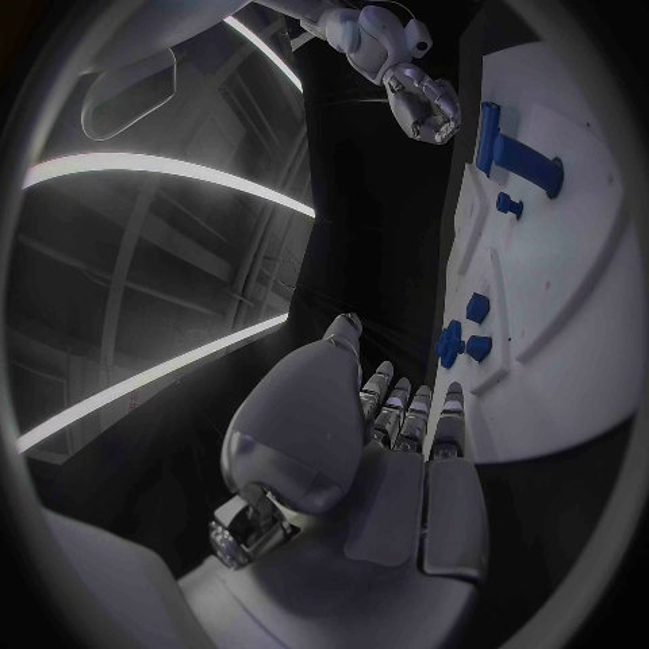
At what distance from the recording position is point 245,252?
112.13 inches

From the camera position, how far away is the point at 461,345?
148 millimetres

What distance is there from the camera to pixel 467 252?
187 mm
